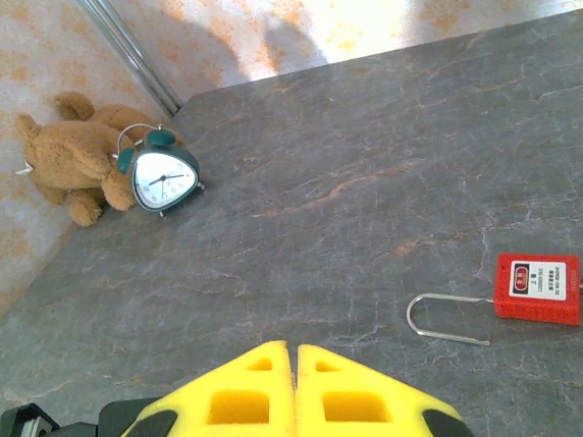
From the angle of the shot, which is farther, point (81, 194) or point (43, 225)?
point (43, 225)

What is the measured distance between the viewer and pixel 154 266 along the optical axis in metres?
0.475

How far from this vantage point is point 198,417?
6.3 centimetres

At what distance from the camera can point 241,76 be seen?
0.730m

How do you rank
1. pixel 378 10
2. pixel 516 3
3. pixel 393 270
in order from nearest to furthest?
pixel 393 270
pixel 516 3
pixel 378 10

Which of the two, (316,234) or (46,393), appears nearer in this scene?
(316,234)

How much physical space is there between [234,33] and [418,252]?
0.516m

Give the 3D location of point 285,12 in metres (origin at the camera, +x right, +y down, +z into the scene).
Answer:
(-0.008, -0.308, 0.593)

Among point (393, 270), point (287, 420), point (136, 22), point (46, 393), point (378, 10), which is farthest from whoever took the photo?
point (136, 22)

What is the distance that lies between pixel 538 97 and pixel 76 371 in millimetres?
536

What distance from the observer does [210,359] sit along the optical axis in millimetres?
345

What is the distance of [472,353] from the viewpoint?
0.824ft

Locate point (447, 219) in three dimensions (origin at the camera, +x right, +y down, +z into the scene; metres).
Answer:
(0.130, 0.001, 0.329)

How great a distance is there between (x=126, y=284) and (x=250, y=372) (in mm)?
445

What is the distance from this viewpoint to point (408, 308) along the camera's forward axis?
0.285m

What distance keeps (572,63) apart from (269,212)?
339 millimetres

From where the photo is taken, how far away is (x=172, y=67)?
78.9cm

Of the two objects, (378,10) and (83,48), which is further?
(83,48)

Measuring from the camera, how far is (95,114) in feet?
2.232

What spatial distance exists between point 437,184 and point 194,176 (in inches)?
12.02

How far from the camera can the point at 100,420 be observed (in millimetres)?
142

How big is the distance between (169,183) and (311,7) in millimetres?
324

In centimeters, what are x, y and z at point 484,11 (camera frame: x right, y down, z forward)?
(23.6, -25.3, 47.9)
